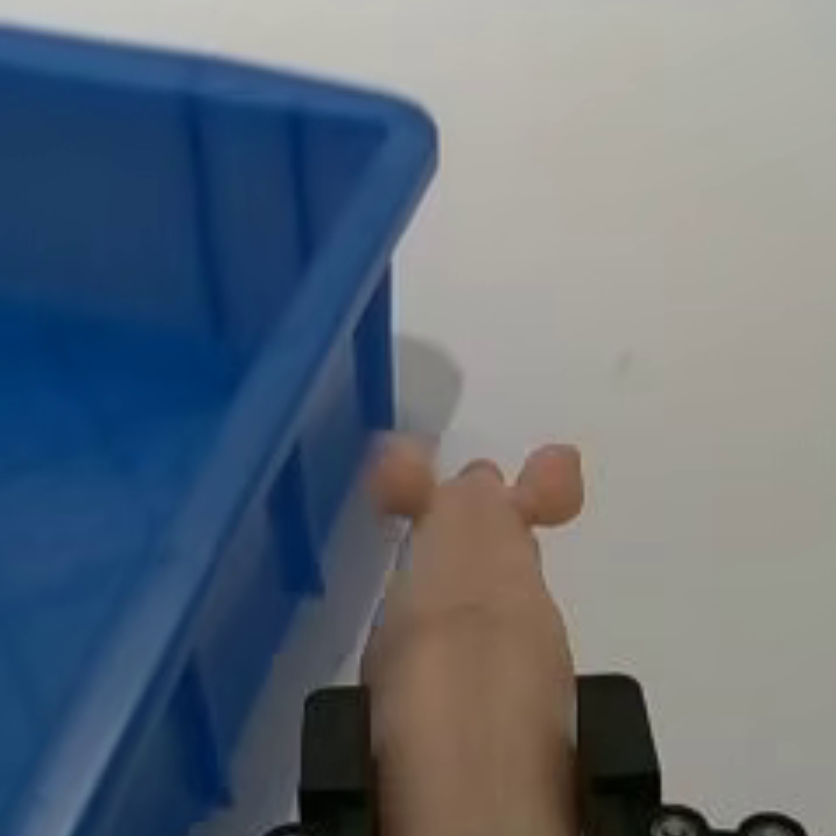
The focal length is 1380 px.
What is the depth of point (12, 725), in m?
0.254
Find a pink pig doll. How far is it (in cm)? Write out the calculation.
Position in the image: (473, 624)
Endpoints: (373, 728), (572, 723)
Span in the image = √((572 − 373)² + (728 − 723)²) = 199 px
True span ≈ 2.4 cm
Depth = focal length × true span ÷ span in the image = 1380 × 2.4 ÷ 199 = 16.6 cm
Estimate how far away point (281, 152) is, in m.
0.280
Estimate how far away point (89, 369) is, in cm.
31.7
